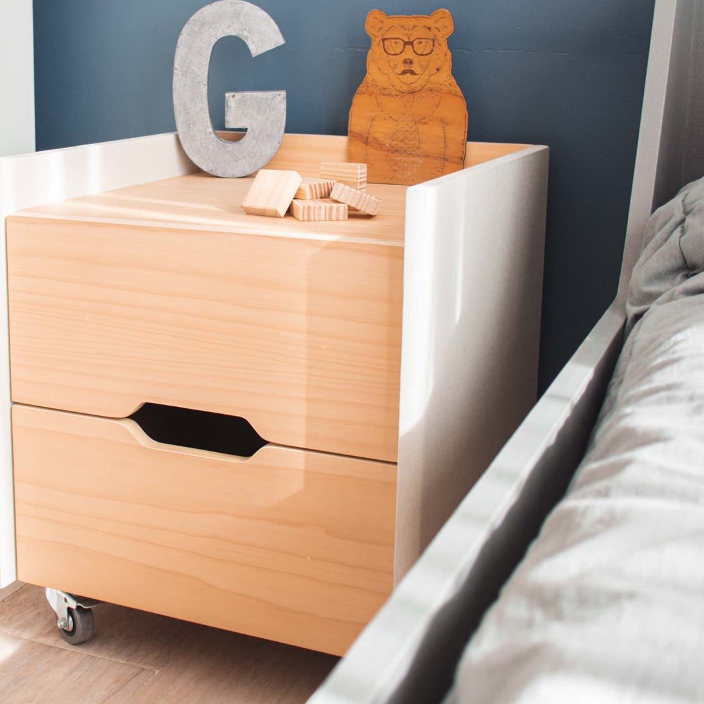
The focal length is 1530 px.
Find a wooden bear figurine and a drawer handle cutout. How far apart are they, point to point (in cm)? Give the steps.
Wooden bear figurine: pixel (409, 103), depth ≈ 163.2 cm
Drawer handle cutout: pixel (198, 429), depth ≈ 157.7 cm
Gap across the image ≈ 41.1 cm
Depth gap = 163.2 − 157.7 = 5.5 cm
Straight-line distance = √(gap across the image² + depth gap²) = √(41.1² + 5.5²) = 41.5 cm
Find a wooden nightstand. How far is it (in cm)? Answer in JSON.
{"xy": [258, 351], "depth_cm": 135.7}
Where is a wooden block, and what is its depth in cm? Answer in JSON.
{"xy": [271, 192], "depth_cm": 142.7}
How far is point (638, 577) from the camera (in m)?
0.84
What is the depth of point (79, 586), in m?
1.50
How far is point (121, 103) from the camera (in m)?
1.85
